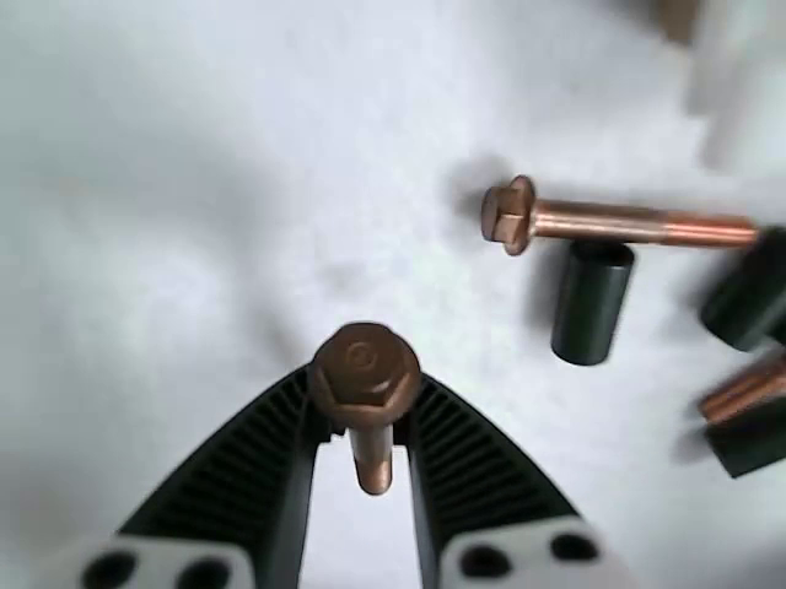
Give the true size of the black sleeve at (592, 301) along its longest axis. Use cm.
3.8 cm.
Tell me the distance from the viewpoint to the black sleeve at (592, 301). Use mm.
154 mm.
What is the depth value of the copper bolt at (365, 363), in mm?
104 mm.
